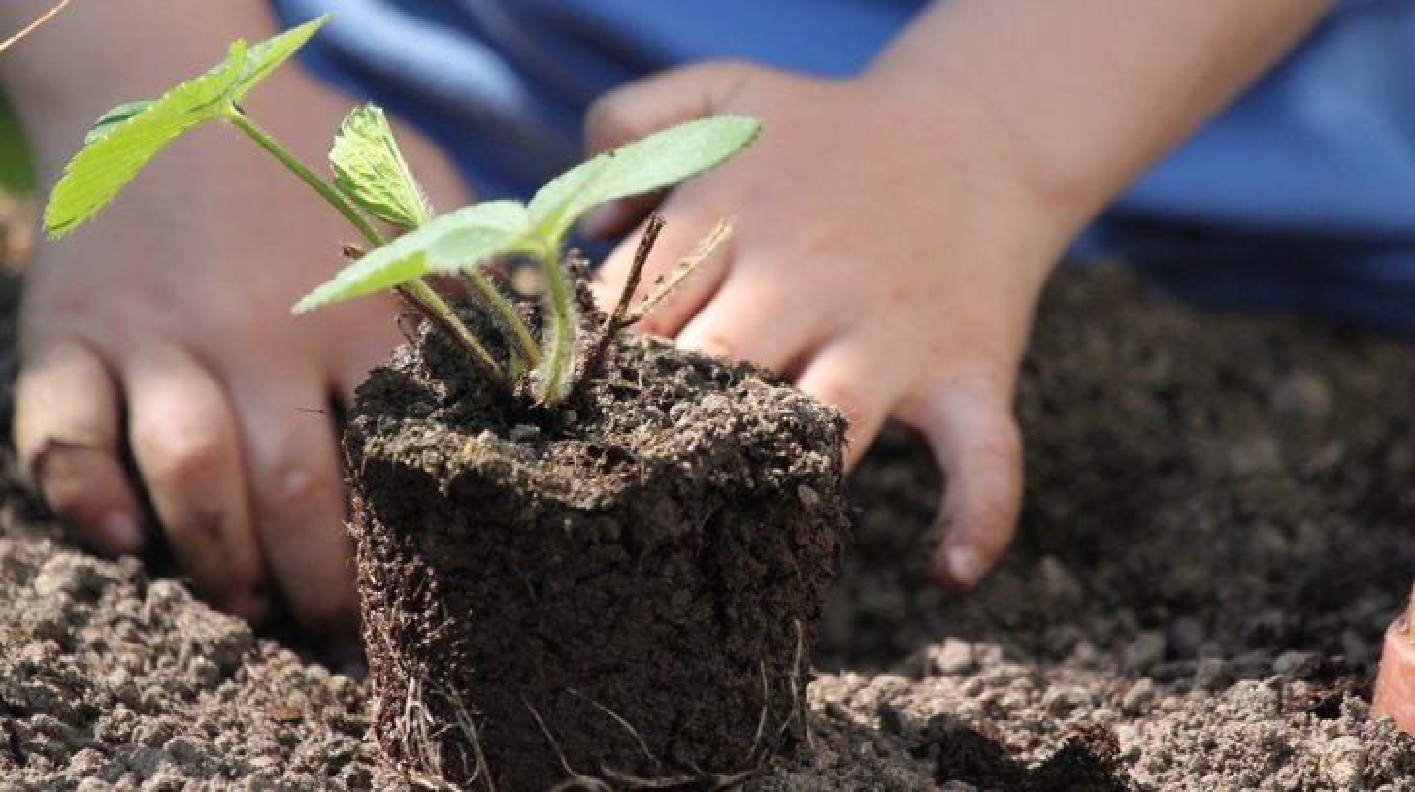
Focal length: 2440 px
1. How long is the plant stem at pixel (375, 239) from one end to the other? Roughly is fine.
4 cm
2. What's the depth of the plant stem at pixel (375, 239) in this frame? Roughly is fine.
26 cm
